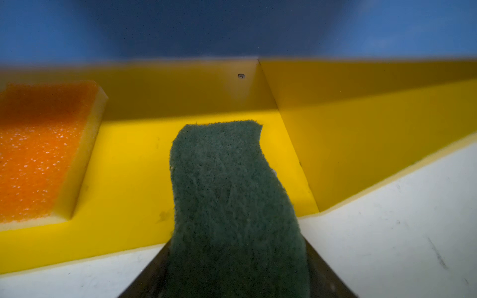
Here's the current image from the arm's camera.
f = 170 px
the orange sponge located at [38, 154] ahead of fingertips along the approach axis ... 1.5 inches
Vertical gripper aim correction toward the orange sponge located at [38, 154] (wrist cam) ... up
the orange sponge located at [38, 154] left or right of hand ... left
